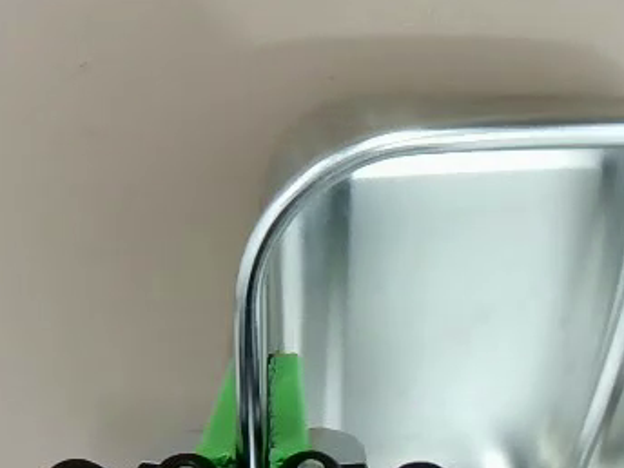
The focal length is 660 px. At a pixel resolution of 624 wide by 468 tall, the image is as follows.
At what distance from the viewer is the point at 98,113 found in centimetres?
14.8

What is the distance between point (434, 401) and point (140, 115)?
0.124 meters

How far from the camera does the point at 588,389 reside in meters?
0.207

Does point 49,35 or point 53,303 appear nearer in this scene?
point 49,35

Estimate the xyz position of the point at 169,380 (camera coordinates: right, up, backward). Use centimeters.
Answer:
(-4.1, -4.2, -18.5)

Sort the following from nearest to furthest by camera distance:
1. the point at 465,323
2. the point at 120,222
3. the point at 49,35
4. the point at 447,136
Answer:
the point at 447,136
the point at 49,35
the point at 120,222
the point at 465,323

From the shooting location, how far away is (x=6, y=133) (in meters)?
0.147

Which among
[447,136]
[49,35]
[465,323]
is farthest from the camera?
[465,323]

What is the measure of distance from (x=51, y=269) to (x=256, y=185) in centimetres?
5.9

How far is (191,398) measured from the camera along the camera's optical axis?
7.43 inches

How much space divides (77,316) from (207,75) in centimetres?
7.6

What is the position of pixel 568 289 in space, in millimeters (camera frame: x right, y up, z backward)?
(77, -17, -187)

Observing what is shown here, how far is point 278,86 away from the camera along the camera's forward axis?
0.493 ft

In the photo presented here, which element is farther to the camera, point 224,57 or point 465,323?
point 465,323

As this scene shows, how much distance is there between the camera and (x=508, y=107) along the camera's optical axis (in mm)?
155

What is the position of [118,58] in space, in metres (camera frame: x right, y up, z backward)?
(-0.044, 0.040, -0.143)

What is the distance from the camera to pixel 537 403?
0.678 feet

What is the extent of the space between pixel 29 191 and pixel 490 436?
0.536 ft

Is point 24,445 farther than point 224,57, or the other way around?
point 24,445

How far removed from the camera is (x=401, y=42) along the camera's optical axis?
0.488 feet

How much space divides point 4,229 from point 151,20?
0.067 m

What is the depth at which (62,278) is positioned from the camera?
6.54 inches

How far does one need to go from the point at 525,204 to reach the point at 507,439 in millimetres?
89
